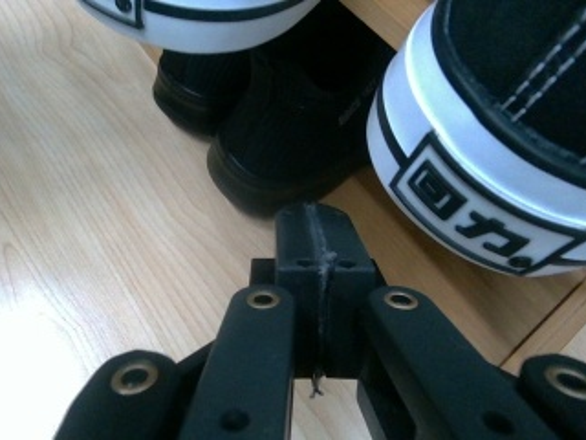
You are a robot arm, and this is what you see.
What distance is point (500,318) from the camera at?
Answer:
0.307 metres
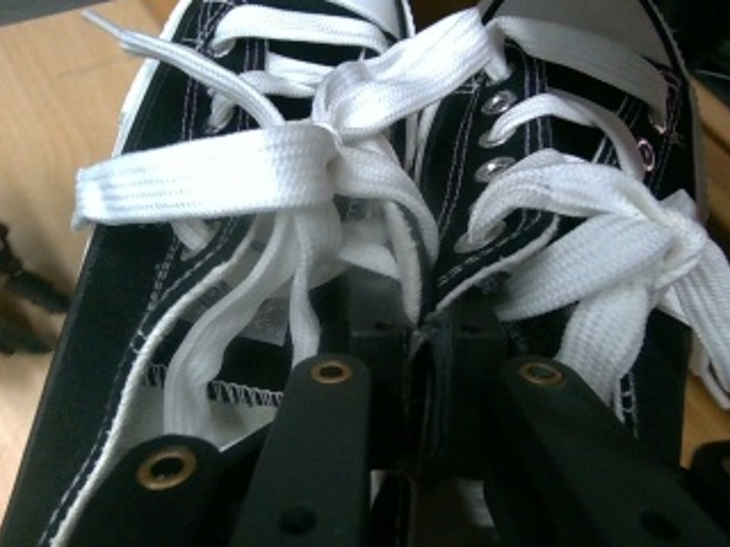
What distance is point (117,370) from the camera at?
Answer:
0.105 metres
